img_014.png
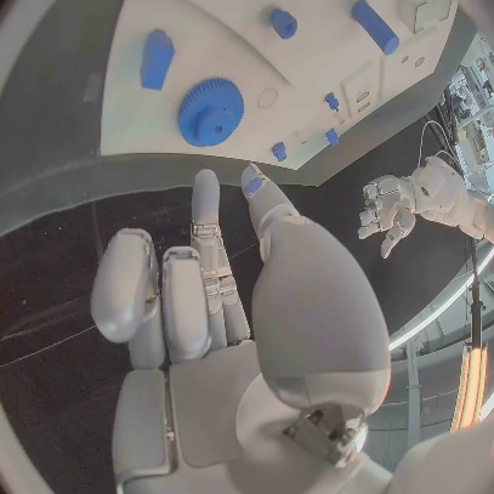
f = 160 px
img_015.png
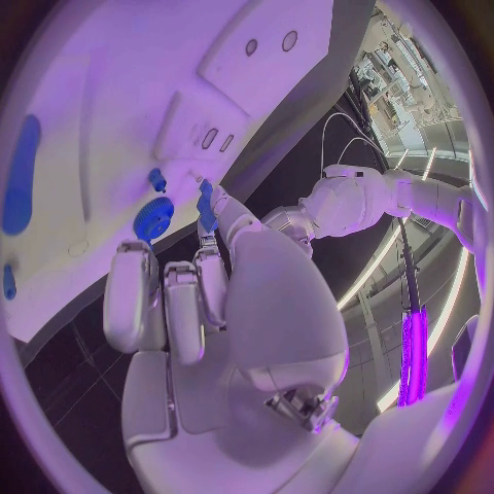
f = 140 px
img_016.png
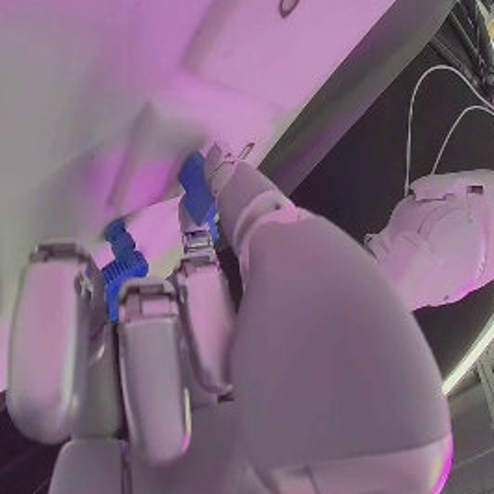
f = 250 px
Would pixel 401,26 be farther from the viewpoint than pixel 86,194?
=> Yes.
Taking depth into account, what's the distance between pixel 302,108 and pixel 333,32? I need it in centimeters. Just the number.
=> 8.7
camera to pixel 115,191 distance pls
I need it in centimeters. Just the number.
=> 10.9
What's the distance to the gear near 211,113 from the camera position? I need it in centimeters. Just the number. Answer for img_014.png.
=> 11.2
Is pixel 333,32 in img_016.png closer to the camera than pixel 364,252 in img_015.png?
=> Yes.
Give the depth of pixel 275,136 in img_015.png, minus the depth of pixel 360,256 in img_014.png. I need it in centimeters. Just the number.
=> -63.2
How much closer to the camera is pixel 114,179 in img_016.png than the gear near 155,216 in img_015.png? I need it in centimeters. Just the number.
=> 5.0
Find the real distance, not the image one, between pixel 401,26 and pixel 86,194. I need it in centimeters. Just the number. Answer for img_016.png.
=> 33.3
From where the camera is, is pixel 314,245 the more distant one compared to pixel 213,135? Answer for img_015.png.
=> Yes.
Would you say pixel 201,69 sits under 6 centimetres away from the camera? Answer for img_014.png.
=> No.
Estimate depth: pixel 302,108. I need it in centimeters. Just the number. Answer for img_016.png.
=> 21.5
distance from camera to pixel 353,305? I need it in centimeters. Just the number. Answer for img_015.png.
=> 234.4
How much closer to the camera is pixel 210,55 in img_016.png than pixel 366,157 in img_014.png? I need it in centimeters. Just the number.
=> 50.4
